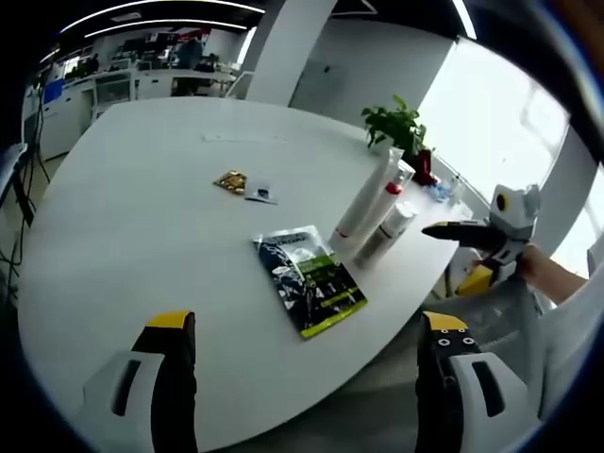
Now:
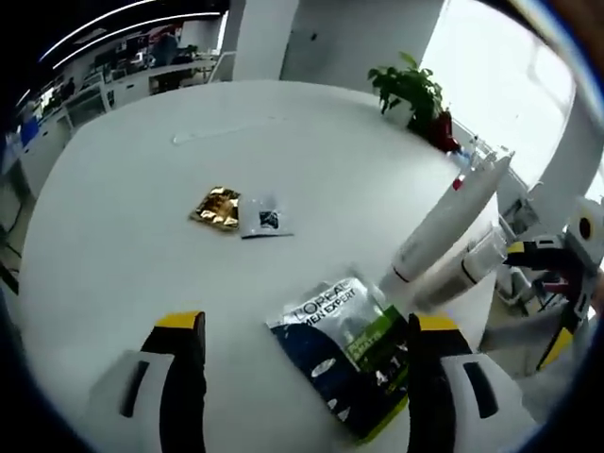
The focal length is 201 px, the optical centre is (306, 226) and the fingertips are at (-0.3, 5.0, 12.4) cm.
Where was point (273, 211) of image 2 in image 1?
[267, 190]
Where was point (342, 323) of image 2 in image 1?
[296, 250]
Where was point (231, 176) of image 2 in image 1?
[243, 167]
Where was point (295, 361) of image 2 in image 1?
[263, 263]
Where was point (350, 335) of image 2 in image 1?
[300, 258]
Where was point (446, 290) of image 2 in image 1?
[371, 243]
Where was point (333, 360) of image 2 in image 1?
[288, 267]
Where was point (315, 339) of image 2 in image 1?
[278, 253]
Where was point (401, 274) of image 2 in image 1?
[340, 231]
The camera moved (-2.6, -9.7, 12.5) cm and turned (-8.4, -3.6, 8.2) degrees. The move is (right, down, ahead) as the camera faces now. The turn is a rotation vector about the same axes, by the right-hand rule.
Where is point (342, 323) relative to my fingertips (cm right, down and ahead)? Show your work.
Match in image 1: (296, 250)
Lens distortion: too large to triangulate
Estimated depth ≈ 16.9 cm
Right of the camera ≈ 3.3 cm
Down from the camera ≈ 9.0 cm
Offset = (right, down, depth) − fingertips = (3.3, 9.0, 16.9) − (-0.3, 5.0, 12.4) = (3.6, 4.0, 4.5) cm
Between the fingers? no
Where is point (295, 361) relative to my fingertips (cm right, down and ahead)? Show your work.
Match in image 1: (263, 263)
Lens distortion: too large to triangulate
Estimated depth ≈ 13.8 cm
Right of the camera ≈ -0.9 cm
Down from the camera ≈ 11.1 cm
Offset = (right, down, depth) − fingertips = (-0.9, 11.1, 13.8) − (-0.3, 5.0, 12.4) = (-0.6, 6.1, 1.4) cm
Between the fingers? no
